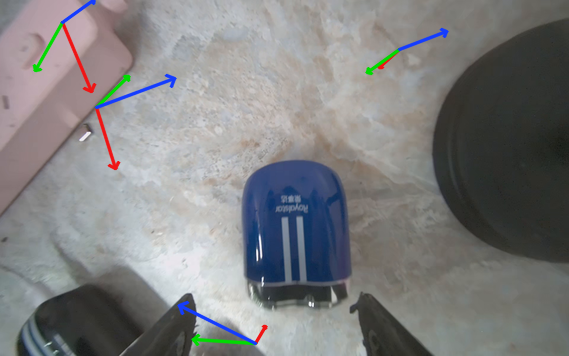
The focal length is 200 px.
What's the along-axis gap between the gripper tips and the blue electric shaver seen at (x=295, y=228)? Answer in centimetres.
1.3 cm

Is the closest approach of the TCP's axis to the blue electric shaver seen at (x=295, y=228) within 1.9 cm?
no

